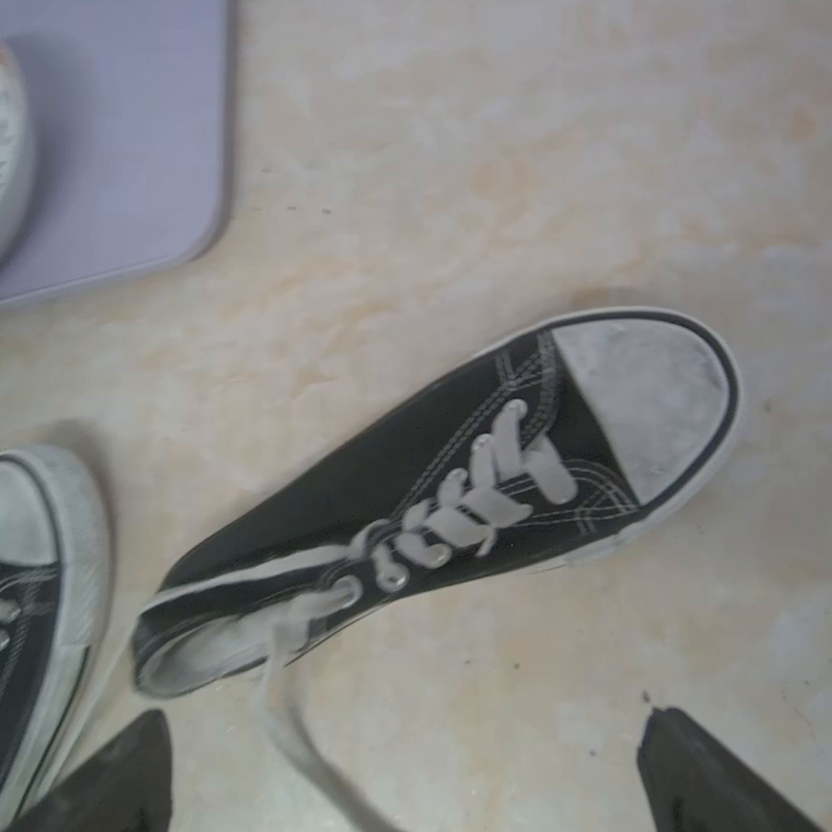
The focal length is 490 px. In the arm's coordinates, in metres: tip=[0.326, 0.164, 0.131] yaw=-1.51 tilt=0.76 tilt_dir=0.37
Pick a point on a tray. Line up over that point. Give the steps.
Tray: at (122, 50)
Going straight down, the gripper lands at: (493, 633)
Gap right in the image: about -0.233 m
Gap up in the image: about 0.338 m
Image right, in the arm's axes = (cos(yaw), sin(yaw)) = (cos(-1.51), sin(-1.51)) = (0.061, -0.998)
Image up, in the arm's axes = (-sin(yaw), cos(yaw)) = (0.998, 0.061)
Move = gap right * image right + gap up * image up = -0.233 * (0.061, -0.998) + 0.338 * (0.998, 0.061) = (0.323, 0.253) m
Target = tip + move = (0.326, 0.164) + (0.323, 0.253) = (0.649, 0.417) m
Length of the move = sqrt(0.323^2 + 0.253^2) = 0.410 m
Lined up to begin with (within 0.02 m)? 0.410 >= 0.02, so no
